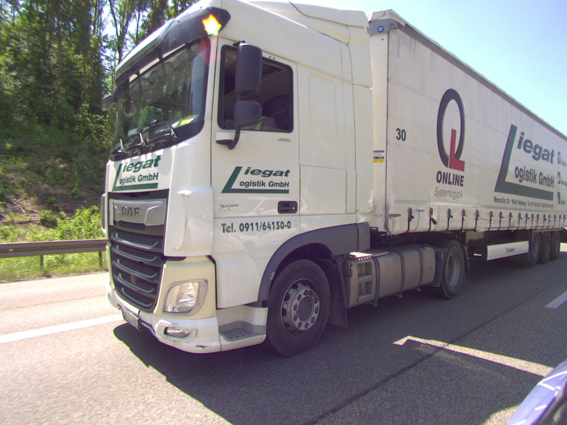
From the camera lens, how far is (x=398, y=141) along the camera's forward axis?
16.0 feet

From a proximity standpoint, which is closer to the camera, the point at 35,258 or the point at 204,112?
the point at 204,112

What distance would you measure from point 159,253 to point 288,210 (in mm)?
1500

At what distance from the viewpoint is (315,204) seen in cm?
381

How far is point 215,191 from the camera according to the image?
9.87ft

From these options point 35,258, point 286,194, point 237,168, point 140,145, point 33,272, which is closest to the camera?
point 237,168

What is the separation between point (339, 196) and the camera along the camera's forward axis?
4.06 meters

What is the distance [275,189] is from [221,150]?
0.64 meters

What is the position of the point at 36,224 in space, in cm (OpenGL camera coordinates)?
(-1186, -56, -1646)

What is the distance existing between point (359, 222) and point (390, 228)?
0.73 metres

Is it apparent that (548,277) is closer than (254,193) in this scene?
No

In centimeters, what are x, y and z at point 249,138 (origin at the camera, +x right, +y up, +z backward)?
(-31, 64, -314)

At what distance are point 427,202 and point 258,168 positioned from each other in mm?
3250

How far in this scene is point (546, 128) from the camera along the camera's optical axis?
396 inches

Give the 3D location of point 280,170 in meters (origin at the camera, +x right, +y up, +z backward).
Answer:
(-0.03, 0.40, -3.46)

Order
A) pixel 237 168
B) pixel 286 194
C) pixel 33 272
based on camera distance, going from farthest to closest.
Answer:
pixel 33 272 → pixel 286 194 → pixel 237 168

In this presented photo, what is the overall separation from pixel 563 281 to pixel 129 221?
29.0 ft

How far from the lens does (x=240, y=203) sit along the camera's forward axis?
3159 millimetres

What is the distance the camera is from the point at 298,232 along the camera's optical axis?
3.58 meters

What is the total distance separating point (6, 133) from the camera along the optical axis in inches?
998

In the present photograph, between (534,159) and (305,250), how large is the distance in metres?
7.96

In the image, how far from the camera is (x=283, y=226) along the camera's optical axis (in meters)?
3.41

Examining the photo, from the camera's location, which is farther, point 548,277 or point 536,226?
point 536,226
